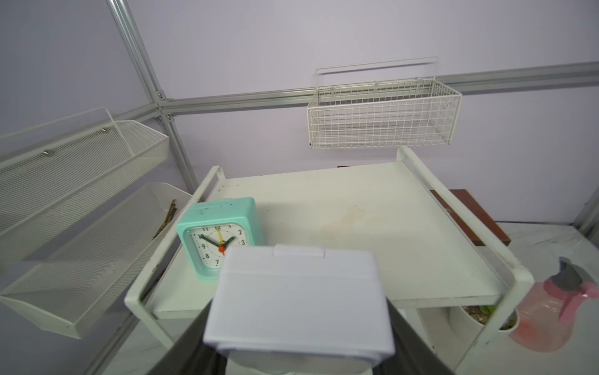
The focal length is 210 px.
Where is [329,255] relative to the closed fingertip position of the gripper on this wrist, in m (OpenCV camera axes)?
(0.012, -0.026, -0.019)

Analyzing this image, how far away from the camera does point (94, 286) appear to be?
1.536 feet

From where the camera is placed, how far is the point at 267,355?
63mm

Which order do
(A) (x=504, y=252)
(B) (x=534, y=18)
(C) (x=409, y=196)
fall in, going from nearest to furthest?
(A) (x=504, y=252) → (C) (x=409, y=196) → (B) (x=534, y=18)

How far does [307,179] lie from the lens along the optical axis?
0.309 m

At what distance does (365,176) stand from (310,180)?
78 mm

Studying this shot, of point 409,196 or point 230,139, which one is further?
point 230,139

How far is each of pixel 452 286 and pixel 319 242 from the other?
11.2cm

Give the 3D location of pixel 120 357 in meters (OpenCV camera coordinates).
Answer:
(-0.388, 0.359, 0.464)

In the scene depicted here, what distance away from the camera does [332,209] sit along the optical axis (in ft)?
0.823

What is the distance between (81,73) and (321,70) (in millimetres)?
542

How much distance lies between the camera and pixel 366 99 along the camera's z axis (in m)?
0.511

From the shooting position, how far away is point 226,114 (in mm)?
630

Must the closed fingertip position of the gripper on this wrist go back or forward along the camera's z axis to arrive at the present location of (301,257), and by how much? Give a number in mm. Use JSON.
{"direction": "back", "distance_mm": 20}

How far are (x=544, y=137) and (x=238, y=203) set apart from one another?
0.712 m

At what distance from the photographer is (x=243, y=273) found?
7.2 centimetres

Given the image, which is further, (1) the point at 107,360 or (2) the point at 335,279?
(1) the point at 107,360

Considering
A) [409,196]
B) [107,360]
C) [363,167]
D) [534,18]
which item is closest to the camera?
[409,196]

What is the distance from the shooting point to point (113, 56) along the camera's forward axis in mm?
532

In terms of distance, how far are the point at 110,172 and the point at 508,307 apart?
1.804 ft

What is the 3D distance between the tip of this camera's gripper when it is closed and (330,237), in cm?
12.8

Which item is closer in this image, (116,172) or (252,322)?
(252,322)

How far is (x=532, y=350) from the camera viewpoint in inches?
15.21

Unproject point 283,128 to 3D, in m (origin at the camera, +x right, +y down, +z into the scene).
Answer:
(-0.036, -0.148, 0.614)

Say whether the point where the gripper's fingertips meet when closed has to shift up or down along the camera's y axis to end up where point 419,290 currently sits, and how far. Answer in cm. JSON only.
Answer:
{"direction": "down", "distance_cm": 2.7}

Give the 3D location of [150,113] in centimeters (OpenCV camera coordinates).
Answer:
(-42.9, -19.2, 61.9)

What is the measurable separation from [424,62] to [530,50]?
189mm
